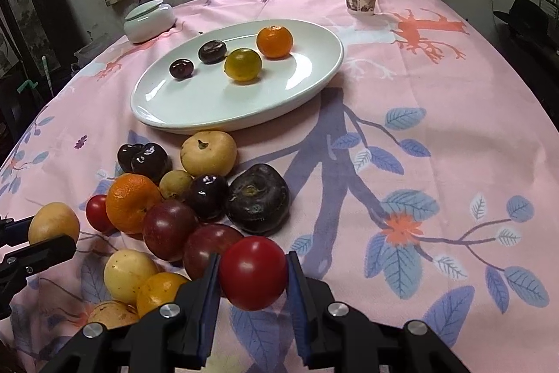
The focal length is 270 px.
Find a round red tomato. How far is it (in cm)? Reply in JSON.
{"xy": [252, 272], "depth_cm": 10.2}
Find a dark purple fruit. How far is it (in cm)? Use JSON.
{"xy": [214, 51], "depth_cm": 32.5}
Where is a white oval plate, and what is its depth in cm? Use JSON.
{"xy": [206, 100], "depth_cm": 28.3}
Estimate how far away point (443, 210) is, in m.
0.149
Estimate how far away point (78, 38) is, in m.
1.247
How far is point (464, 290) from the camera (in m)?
0.112
